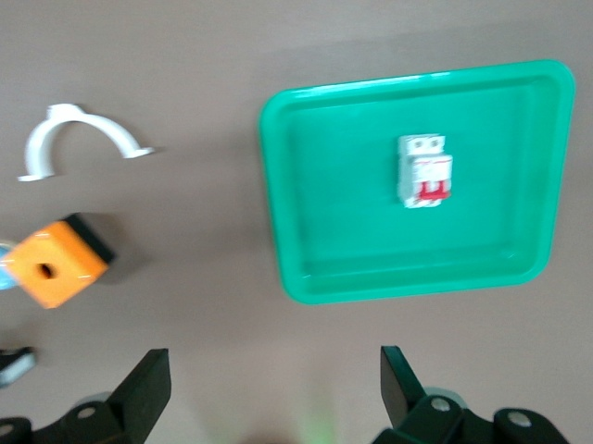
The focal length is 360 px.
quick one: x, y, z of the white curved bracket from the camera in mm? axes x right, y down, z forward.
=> (-257, -122, 391)
